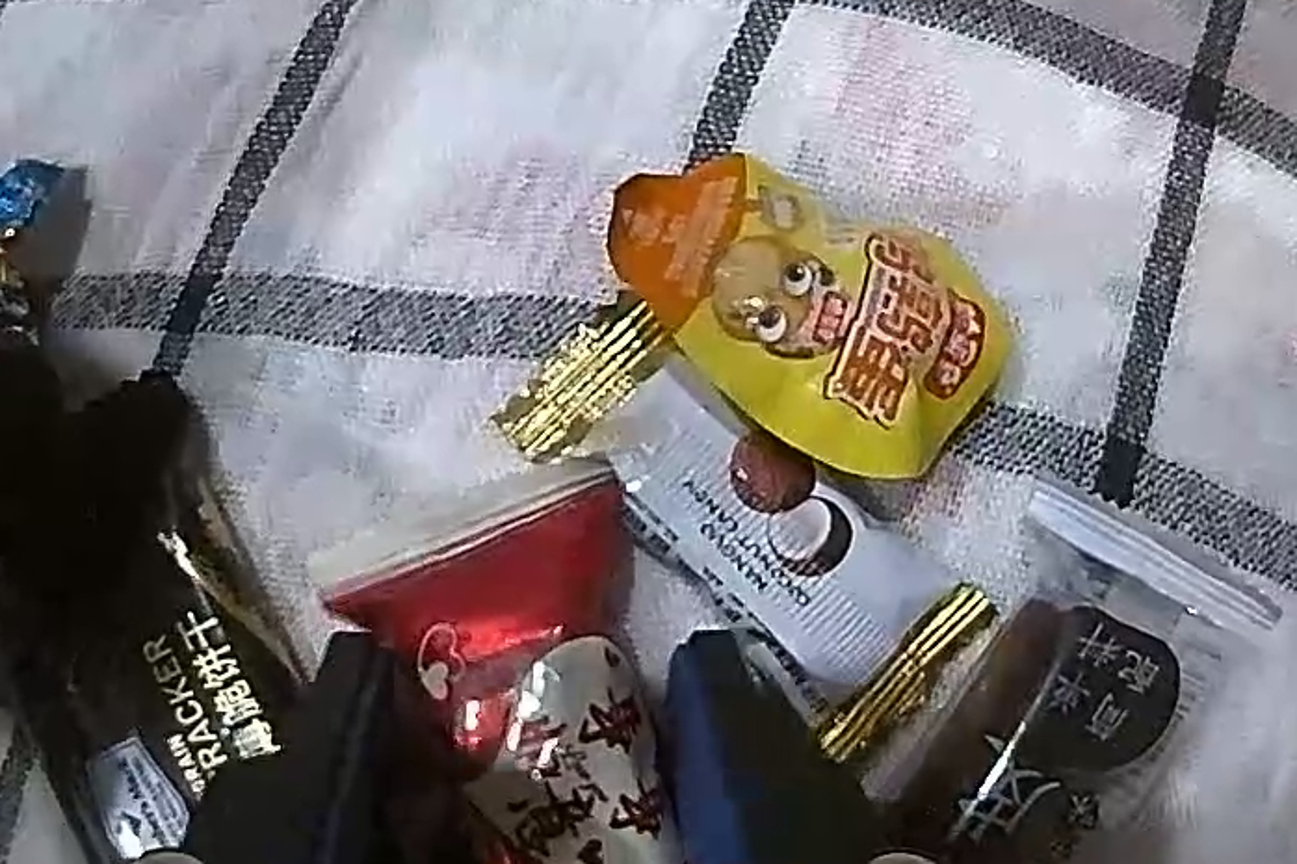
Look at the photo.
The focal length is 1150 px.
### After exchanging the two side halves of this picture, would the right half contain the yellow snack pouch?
No.

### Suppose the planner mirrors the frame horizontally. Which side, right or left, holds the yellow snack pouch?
Left.

